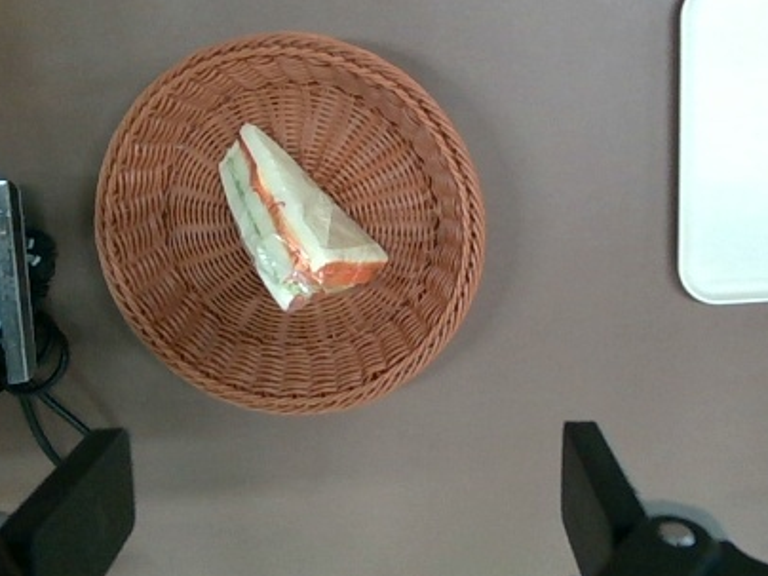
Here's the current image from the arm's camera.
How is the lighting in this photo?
The lighting is soft and fairly even, with only faint shadows.
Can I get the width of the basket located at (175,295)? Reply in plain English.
Edge to edge, the basket located at (175,295) spans 291 mm.
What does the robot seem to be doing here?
It seems to be picking up a wrapped sandwich from a basket or placing it there.
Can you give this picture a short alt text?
Wrapped sandwich in a round wicker basket
